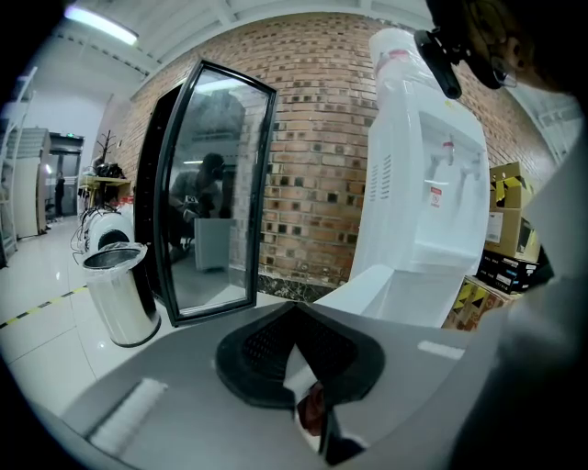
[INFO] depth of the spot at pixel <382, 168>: 32 cm
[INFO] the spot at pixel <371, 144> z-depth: 40 cm
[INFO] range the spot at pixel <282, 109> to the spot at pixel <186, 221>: 73 cm
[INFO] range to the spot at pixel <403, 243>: 22 cm
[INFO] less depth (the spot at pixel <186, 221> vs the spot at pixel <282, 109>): The spot at pixel <186, 221>
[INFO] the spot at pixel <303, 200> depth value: 66 cm
